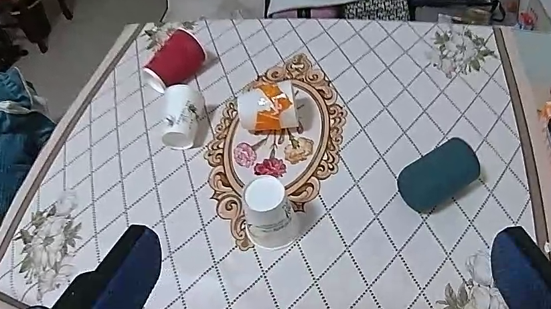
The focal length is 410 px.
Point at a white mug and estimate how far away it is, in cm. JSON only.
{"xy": [184, 103], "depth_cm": 69.8}
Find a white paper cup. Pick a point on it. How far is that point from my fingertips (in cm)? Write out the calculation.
Where the fingertips would meet: at (328, 212), depth ≈ 12.9 cm
White paper cup: at (269, 212), depth ≈ 52.2 cm
Ahead = object depth - fingertip depth = 52.2 - 12.9 = 39.3 cm
Right of the fingertips ≈ -7.5 cm
Down from the fingertips ≈ 11.2 cm
Distance = √(ahead² + right² + down²) = √(39.3² + (-7.5)² + 11.2²) = 41.5 cm
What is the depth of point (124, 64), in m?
0.86
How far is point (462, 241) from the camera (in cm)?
56.6
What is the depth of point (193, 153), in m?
0.69
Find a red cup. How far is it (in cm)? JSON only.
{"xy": [177, 61], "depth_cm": 77.8}
